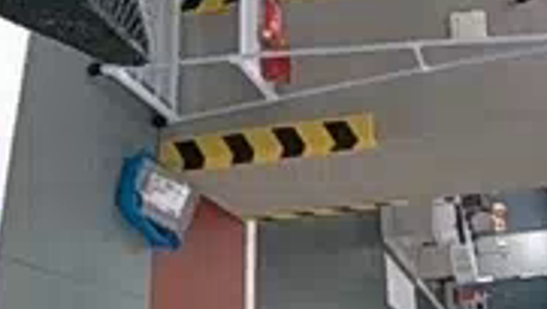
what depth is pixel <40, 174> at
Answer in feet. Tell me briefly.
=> 6.2 ft.
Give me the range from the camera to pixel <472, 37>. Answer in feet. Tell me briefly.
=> 6.7 ft from the camera.
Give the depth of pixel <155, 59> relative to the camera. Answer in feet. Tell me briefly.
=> Depth: 8.0 ft.
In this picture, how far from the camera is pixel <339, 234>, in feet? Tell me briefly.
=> About 16.3 ft.
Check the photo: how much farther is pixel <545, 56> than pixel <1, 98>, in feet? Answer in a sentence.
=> I'd say 5.0 ft.
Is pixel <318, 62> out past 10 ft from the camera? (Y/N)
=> N
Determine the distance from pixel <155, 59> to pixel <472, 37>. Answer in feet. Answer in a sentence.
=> They're about 3.6 ft apart.
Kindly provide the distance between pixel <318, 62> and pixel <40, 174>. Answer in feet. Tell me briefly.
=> Close to 3.3 ft.
